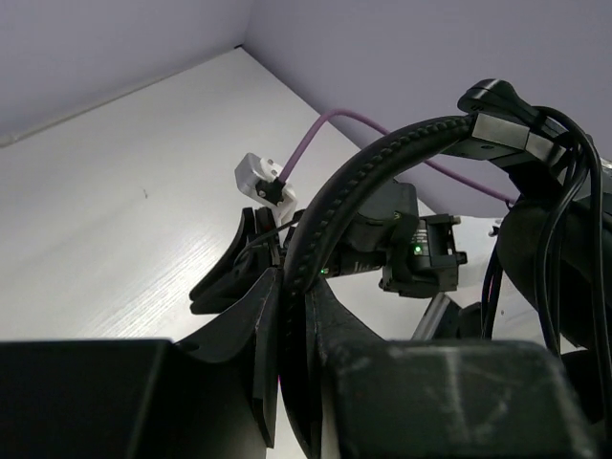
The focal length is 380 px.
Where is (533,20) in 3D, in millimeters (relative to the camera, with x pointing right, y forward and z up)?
(353, 582, 337)

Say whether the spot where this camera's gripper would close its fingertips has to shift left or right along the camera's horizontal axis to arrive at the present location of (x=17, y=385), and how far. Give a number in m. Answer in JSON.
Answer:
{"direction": "left", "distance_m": 0.018}

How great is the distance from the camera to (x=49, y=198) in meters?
0.55

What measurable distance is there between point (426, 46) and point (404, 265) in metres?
0.51

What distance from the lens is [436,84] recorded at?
28.30 inches

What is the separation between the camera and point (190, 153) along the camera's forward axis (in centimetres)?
68.9

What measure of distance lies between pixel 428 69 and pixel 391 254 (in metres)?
0.50

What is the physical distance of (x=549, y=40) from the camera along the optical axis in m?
0.58

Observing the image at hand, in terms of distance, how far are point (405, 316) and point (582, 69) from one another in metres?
0.50

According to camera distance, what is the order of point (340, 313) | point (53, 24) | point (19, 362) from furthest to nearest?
point (53, 24) > point (340, 313) > point (19, 362)

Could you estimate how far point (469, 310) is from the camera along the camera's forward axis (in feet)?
2.01

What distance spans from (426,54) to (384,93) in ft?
0.37

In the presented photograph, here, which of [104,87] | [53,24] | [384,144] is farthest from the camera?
[104,87]

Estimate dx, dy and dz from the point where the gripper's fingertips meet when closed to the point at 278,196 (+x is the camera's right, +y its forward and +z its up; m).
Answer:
(-0.021, 0.183, 0.050)

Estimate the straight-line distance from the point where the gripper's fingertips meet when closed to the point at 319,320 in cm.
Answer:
5.8

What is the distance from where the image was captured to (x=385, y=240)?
35.3 cm

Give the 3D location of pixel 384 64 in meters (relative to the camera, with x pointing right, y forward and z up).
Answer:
(0.154, 0.751, 0.344)

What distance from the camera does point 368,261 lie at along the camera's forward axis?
38.6 centimetres

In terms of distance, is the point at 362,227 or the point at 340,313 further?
the point at 362,227

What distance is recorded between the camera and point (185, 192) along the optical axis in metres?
0.65

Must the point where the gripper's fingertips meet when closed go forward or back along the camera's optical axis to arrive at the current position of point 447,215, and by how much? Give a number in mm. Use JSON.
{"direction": "forward", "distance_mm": 240}

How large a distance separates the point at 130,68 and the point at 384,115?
513 millimetres

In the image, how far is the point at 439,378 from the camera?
32 mm

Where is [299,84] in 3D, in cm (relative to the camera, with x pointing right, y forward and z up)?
(-2.1, 88.8, 35.7)

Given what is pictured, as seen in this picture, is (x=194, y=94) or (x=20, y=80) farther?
(x=194, y=94)

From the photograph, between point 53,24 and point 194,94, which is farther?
point 194,94

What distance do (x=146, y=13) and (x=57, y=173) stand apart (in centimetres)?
30.4
